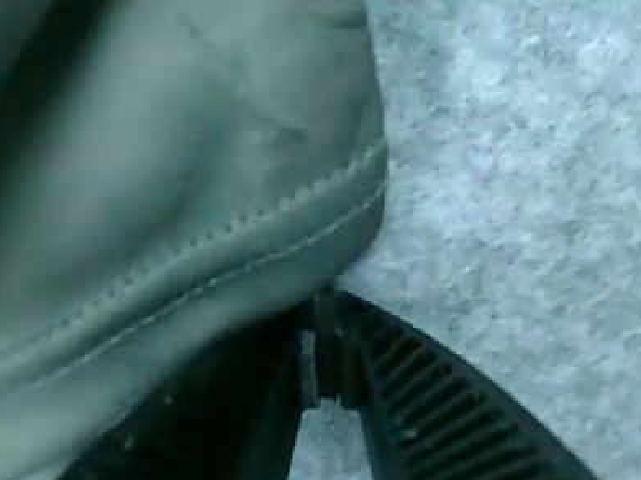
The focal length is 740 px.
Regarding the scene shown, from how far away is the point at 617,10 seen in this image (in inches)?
4.15

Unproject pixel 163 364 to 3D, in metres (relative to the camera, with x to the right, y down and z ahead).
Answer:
(-0.021, 0.017, 0.105)

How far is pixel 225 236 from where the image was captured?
0.097 metres

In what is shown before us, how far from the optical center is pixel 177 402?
0.100 meters

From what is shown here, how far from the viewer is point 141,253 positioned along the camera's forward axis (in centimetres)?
9.6

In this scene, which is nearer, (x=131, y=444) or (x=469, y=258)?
(x=131, y=444)

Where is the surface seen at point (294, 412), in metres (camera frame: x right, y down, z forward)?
(-0.004, 0.025, 0.112)

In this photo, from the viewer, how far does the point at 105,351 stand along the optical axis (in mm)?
102

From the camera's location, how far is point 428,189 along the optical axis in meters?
0.113

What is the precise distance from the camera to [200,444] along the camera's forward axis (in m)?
0.094

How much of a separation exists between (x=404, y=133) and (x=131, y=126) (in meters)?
0.040

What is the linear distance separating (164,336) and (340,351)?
1.05 inches

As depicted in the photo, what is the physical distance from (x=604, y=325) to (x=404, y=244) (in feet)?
0.122

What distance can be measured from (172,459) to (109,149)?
0.037 metres

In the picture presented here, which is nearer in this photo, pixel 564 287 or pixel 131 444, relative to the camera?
pixel 131 444

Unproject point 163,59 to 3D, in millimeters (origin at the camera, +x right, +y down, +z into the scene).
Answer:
(-19, -21, 89)

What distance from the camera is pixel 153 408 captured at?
0.099 meters

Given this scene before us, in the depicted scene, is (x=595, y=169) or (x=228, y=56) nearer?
(x=228, y=56)

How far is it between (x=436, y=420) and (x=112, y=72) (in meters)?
0.058

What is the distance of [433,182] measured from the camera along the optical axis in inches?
4.44

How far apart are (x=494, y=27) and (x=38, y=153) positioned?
0.209 ft
